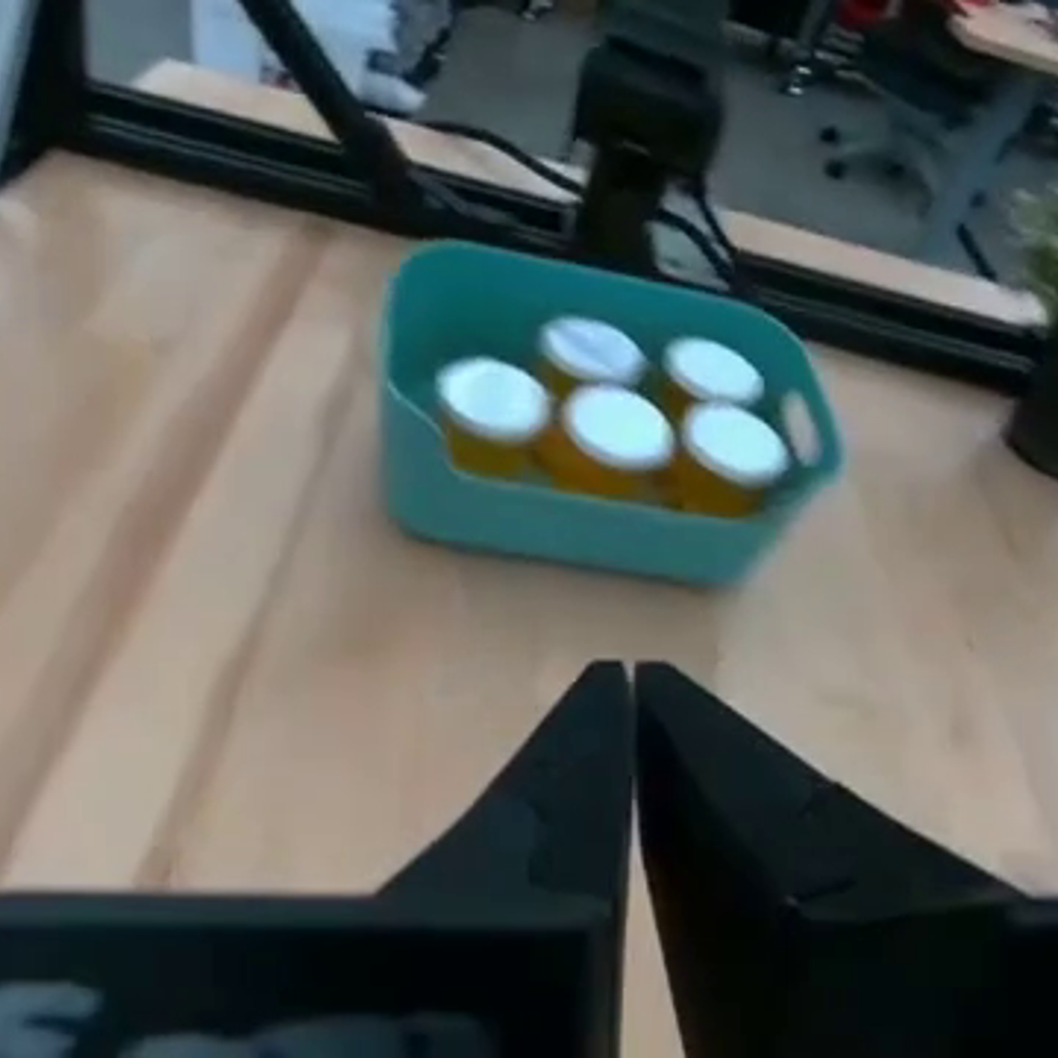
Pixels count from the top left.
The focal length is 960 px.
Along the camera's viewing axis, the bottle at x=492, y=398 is 39.4 cm out.
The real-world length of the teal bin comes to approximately 21.7 cm.
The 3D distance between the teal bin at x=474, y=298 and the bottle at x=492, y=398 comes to 9.5 cm.
